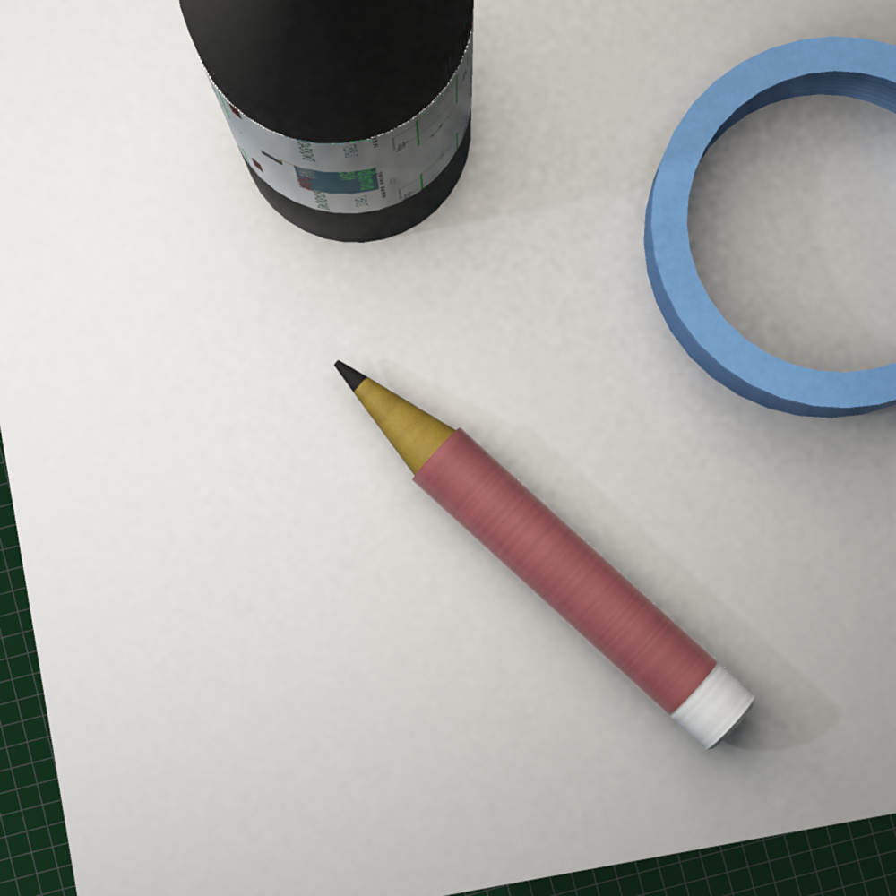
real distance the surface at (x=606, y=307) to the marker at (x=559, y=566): 7.1 centimetres.
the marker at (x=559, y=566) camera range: 57.0 centimetres.
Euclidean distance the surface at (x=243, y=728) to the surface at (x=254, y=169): 14.2 centimetres.
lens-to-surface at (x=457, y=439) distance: 57.5 centimetres.
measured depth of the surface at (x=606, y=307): 59.4 centimetres.
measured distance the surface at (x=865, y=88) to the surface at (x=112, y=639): 23.9 centimetres.
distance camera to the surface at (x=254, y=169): 55.7 centimetres.
